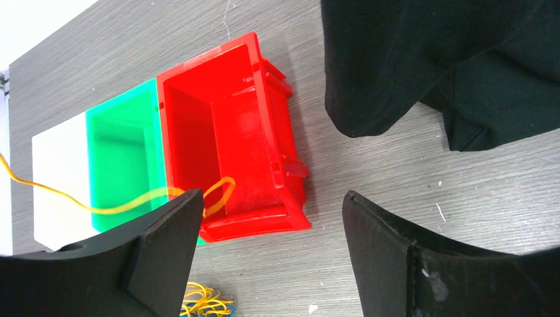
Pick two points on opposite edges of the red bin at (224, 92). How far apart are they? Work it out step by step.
True size: about 18.3 cm
Opposite edges: (216, 48), (247, 236)
Size in pixels = sqrt((247 - 216)^2 + (236 - 48)^2) = 191 px
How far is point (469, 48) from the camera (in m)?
0.111
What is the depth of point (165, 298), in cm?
10.0
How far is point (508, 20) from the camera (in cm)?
9.7
